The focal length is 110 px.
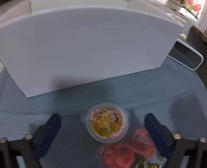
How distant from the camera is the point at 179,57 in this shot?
9.92 inches

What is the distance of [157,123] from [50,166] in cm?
13.3

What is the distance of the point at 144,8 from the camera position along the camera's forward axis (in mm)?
208

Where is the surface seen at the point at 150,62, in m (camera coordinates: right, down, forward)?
(0.091, -0.042, 0.191)

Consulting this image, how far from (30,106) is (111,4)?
31.5cm

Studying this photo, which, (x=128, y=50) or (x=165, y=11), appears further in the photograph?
(x=165, y=11)

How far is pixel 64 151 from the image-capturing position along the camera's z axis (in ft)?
0.348

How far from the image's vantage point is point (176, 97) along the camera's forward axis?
183 mm

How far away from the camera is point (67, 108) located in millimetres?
141

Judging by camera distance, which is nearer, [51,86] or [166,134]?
[166,134]

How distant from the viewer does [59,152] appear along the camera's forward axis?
0.104m

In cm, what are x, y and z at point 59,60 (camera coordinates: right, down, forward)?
(-4.9, -2.7, 11.1)

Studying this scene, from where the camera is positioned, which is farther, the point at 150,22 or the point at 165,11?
the point at 165,11

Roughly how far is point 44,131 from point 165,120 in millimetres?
174

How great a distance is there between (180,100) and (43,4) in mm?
385

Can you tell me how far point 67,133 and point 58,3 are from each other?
280mm

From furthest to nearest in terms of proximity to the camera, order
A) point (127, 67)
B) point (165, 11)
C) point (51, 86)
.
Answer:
point (165, 11)
point (127, 67)
point (51, 86)

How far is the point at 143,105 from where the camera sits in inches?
6.44

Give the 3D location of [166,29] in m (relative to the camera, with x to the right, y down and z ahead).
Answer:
(0.097, -0.085, 0.127)

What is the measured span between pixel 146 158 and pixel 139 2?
339 mm

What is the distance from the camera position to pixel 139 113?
0.503ft

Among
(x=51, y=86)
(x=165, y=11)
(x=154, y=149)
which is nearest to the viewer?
(x=154, y=149)

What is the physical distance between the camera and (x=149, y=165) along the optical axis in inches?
3.26
